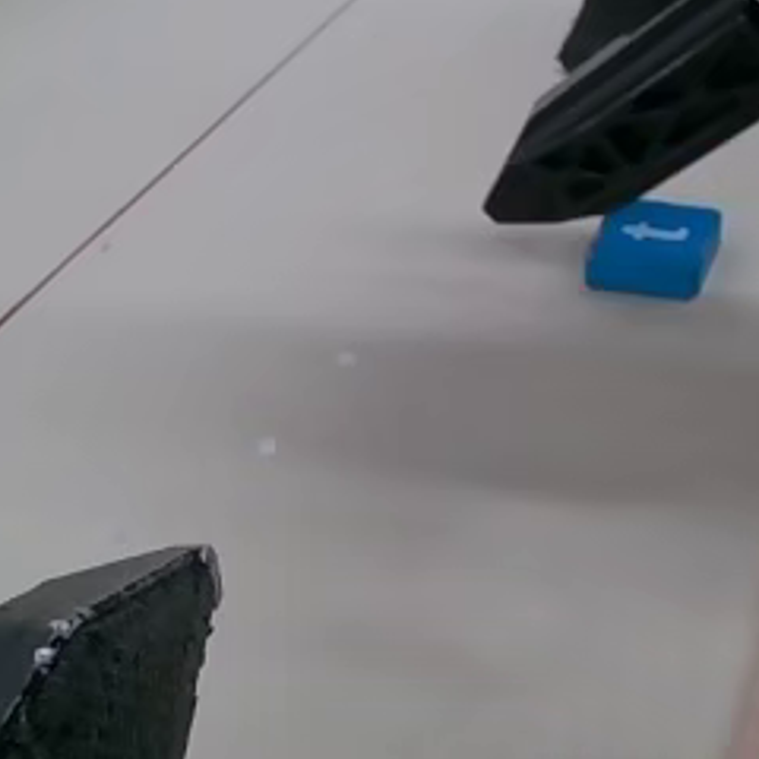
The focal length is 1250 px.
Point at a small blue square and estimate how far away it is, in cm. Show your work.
Pixel: (659, 248)
Edges: (596, 241), (712, 256)
Apparent span = √((712 − 596)² + (256 − 241)²) = 117 px
Physical span ≈ 3.0 cm
Depth = focal length × physical span / apparent span = 1250 × 3.0 / 117 = 32.1 cm
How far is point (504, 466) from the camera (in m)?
0.269
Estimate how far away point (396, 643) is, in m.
0.236
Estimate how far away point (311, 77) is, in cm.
42.7
